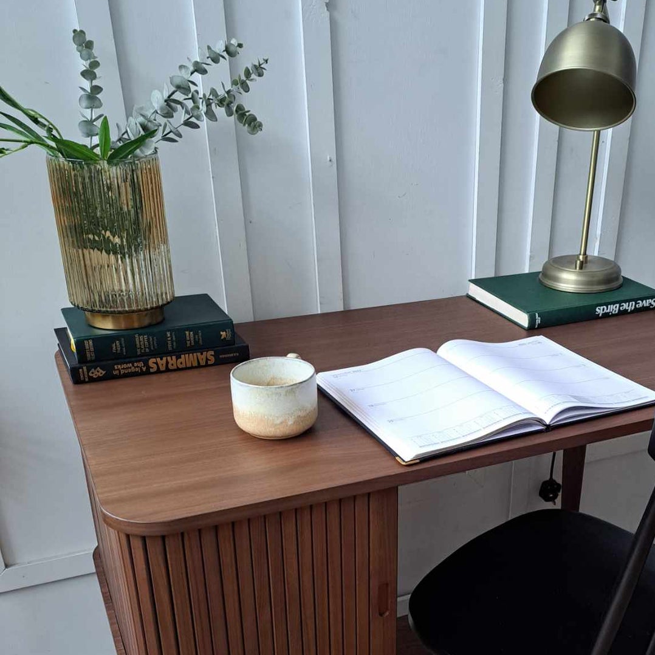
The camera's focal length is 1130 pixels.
> Range to the ribbed glass vase @ x=112, y=239?
a. 0.62 metres
b. 1.26 metres
c. 2.56 metres
b
> Which is at a greater distance from the camera, the open planner notebook @ x=477, y=394 or the dark green book @ x=558, y=304?
a. the dark green book
b. the open planner notebook
a
> As seen in the photo, which lies farther from the camera: the ceramic mug @ x=274, y=396 or the brass desk lamp @ x=593, y=107?
a. the ceramic mug
b. the brass desk lamp
b
> Estimate the distance from the camera to the spot at pixel x=575, y=408.
a. 3.68 metres
b. 6.29 metres
c. 1.26 metres
d. 2.15 metres
c
> What's the range from the camera to the spot at pixel x=123, y=352?
a. 0.91 metres
b. 0.63 metres
c. 1.30 metres
c
> Is the separation between the spot at pixel x=191, y=606 and the camera under 0.6 metres?
a. No
b. Yes
a
> distance from camera to the spot at pixel x=37, y=590?
a. 2.78 metres
b. 1.61 metres
c. 0.93 metres
d. 4.80 metres
b
